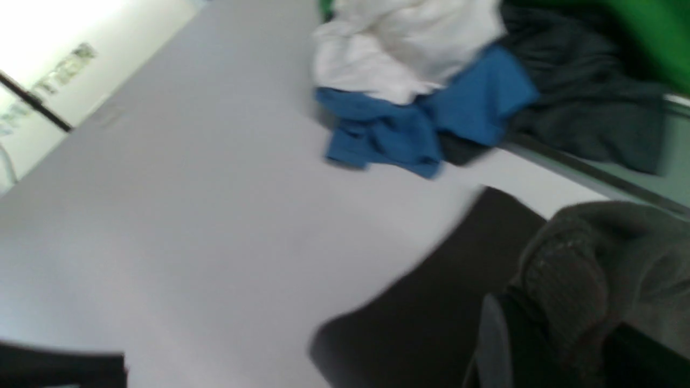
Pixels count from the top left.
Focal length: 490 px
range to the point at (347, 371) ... 422 millimeters
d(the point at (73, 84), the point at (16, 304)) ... 622 millimeters
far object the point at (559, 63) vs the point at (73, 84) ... the point at (73, 84)
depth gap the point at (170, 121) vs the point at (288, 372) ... 291 millimeters
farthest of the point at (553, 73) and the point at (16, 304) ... the point at (16, 304)
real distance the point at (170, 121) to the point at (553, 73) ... 541 millimeters
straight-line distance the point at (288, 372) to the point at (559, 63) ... 377 millimeters
